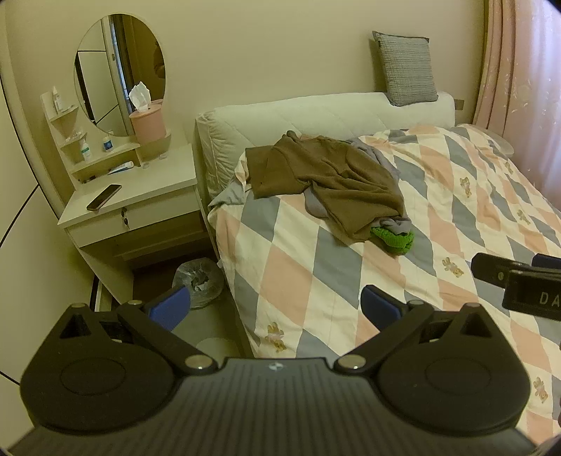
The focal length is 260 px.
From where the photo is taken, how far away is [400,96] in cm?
109.1

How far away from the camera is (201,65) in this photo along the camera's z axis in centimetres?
88.5

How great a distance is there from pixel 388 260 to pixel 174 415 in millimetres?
652

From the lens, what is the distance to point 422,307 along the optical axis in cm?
8.5

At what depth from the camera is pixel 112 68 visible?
1.884 metres

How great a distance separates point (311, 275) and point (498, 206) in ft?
2.606

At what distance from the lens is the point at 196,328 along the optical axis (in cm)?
110.4

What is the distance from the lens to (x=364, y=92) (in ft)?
3.882

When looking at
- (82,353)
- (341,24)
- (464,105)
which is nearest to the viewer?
(82,353)

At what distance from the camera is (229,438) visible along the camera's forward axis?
3.6cm

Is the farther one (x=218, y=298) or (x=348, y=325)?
(x=218, y=298)

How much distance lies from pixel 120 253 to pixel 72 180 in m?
0.448

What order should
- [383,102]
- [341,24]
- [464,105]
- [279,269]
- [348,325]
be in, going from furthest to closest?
[464,105] > [383,102] > [341,24] > [279,269] > [348,325]

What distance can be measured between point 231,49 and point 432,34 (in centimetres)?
120.5

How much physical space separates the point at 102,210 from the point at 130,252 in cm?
46.4

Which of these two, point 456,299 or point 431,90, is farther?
point 431,90

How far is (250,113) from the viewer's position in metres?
0.954

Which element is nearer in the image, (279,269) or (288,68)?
(279,269)

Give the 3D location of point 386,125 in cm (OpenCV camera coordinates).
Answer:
(52.6, -48.5, 112.4)

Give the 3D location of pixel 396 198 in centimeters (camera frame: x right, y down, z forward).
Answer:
(29.4, -6.6, 60.0)

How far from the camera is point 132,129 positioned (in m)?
0.955

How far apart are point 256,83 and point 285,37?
9.96 inches

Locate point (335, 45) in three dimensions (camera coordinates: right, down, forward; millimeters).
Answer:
(271, -842, 990)
